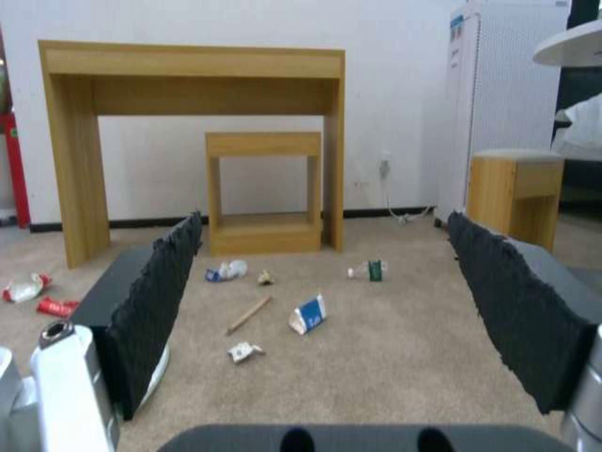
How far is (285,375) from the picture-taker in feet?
2.648

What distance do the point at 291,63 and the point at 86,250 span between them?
1259 mm

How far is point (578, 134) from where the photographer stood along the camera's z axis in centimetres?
221.1

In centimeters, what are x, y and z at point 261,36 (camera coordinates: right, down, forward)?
(-27.1, -94.3, 201.2)

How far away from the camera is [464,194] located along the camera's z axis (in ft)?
5.770

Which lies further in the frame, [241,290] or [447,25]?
[447,25]

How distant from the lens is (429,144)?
2.277m

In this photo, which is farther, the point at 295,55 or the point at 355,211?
the point at 355,211

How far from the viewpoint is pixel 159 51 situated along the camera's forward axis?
4.440 ft

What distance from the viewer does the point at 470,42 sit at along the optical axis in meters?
1.667

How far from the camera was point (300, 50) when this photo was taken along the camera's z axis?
4.787 feet

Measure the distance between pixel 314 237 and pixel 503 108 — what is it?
120.8cm

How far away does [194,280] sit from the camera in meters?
1.319

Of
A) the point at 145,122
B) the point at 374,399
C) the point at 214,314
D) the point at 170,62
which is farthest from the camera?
the point at 145,122

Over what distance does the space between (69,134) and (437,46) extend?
7.580ft

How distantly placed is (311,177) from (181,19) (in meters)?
1.157

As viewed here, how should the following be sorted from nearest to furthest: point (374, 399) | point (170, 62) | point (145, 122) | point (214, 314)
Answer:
point (374, 399), point (214, 314), point (170, 62), point (145, 122)

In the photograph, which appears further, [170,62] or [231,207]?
[231,207]

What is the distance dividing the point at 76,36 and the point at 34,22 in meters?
0.223

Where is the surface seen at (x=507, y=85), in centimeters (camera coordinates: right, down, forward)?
(115.2, -58.7, 168.2)

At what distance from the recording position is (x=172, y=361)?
852mm

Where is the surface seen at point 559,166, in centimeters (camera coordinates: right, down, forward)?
(122.6, -21.0, 142.9)

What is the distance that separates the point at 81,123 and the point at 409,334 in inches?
66.87
